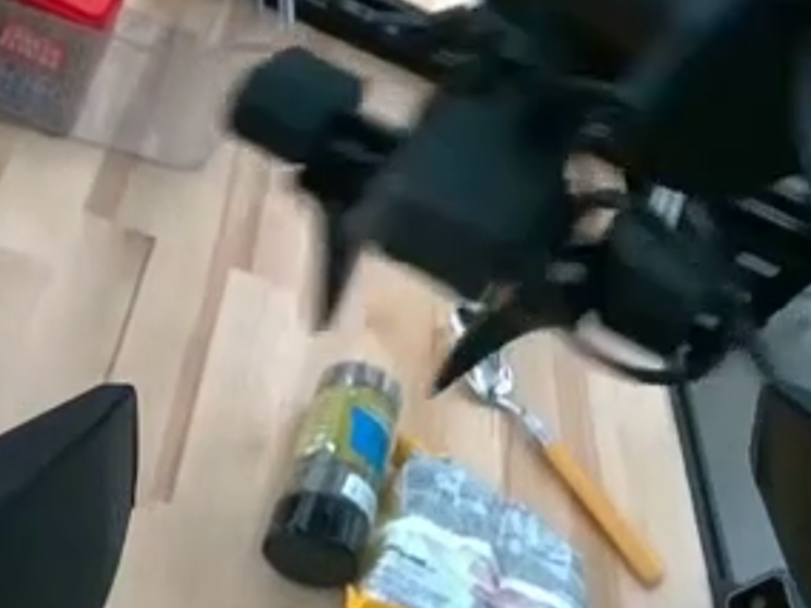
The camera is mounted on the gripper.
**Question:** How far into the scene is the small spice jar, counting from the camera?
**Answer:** It's 41.6 cm away.

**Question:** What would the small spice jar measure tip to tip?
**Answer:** I'd guess 11.1 cm.

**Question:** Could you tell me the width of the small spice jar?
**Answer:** I'd estimate 4.8 cm.

